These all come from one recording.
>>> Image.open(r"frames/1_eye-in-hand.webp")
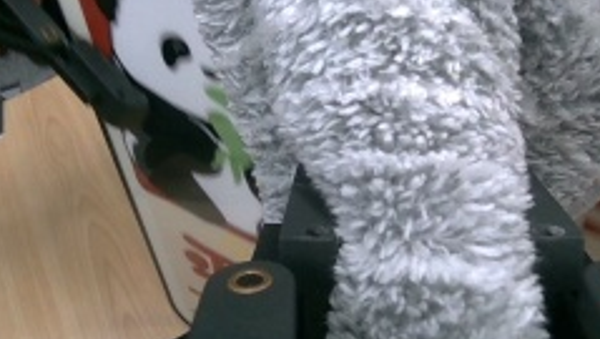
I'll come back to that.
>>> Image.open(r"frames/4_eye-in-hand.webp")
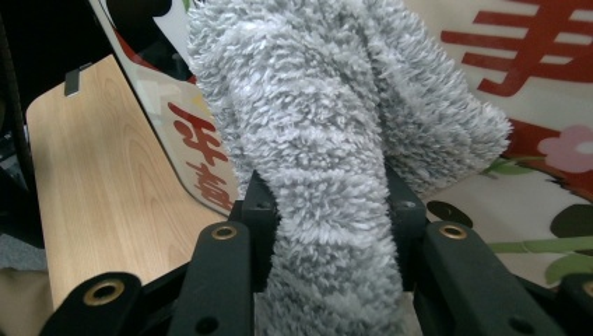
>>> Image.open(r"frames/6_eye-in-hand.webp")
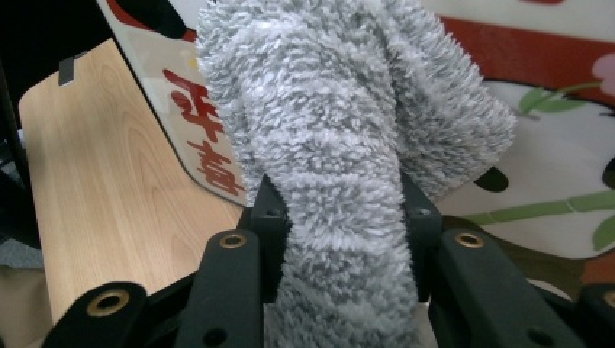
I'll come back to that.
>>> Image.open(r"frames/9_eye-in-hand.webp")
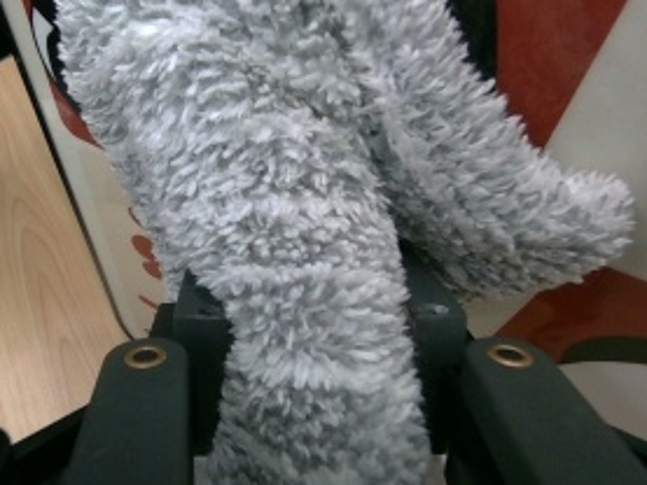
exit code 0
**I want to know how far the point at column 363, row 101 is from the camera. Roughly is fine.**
Roughly 8 centimeters.

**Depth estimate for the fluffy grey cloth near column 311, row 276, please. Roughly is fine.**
Estimated at 7 centimeters.

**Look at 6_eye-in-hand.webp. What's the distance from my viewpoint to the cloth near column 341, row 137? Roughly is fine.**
8 centimeters, roughly.

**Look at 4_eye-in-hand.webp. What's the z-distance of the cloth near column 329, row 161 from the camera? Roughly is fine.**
Estimated at 8 centimeters.

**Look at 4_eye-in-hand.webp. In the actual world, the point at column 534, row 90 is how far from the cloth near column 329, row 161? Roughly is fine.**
7 centimeters or so.

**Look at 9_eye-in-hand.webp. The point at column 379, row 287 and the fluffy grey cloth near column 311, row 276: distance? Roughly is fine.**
Best guess: 1 centimeter.

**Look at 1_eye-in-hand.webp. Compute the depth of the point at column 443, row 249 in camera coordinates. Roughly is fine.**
Somewhere near 7 centimeters.

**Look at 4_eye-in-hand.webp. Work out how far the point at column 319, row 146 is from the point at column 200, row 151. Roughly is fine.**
The distance is about 16 centimeters.

